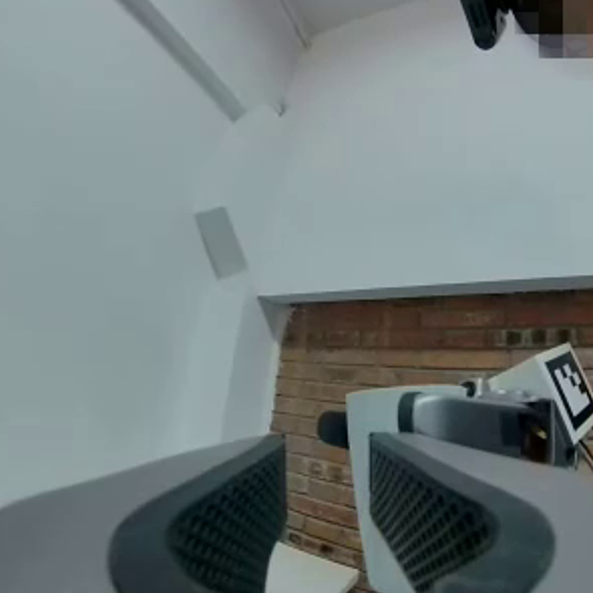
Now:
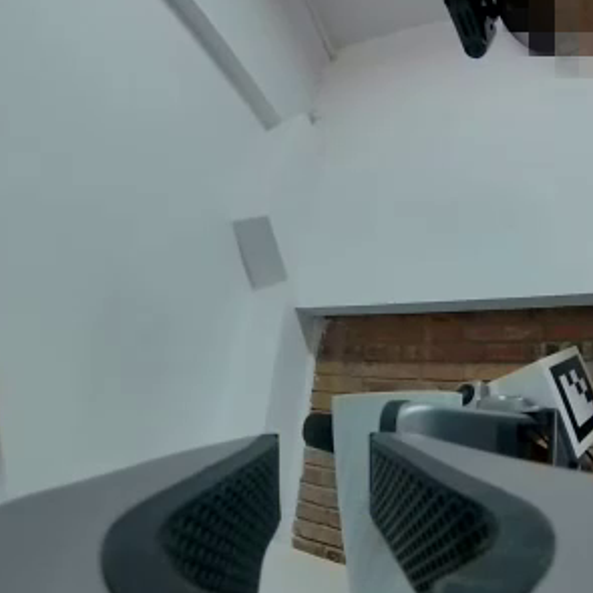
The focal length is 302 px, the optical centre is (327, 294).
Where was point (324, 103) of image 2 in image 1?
[296, 91]
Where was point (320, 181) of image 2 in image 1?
[286, 170]
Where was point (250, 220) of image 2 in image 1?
[210, 211]
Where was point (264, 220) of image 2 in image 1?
[222, 210]
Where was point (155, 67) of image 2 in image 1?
[113, 70]
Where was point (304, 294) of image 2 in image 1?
[265, 282]
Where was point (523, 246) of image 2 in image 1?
[479, 229]
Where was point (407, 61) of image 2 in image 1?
[379, 45]
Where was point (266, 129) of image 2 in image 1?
[231, 121]
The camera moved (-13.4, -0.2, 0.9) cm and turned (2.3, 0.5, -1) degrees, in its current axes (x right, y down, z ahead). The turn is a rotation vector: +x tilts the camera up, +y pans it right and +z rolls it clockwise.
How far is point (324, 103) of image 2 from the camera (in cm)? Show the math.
Match in image 1: (296, 91)
Lens distortion: too large to triangulate
Depth ~ 134.9 cm
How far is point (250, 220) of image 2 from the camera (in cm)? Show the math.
Match in image 1: (210, 211)
Lens distortion: too large to triangulate
Depth ~ 88.8 cm
